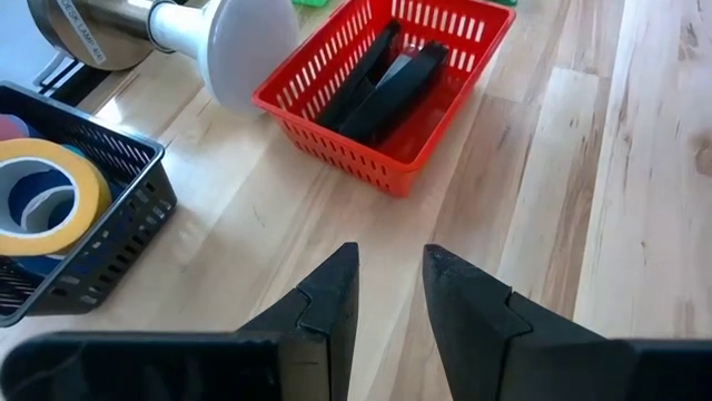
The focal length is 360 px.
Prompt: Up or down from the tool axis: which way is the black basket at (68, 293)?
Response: Down.

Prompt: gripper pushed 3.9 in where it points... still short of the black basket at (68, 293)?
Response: Nope.

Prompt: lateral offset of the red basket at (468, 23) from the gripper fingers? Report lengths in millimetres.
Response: 69 mm right.

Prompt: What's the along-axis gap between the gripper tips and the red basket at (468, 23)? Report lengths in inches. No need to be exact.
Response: 8 in.

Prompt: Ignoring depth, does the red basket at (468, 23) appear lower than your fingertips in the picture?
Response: Nope.

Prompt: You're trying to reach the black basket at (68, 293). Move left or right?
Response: Left.

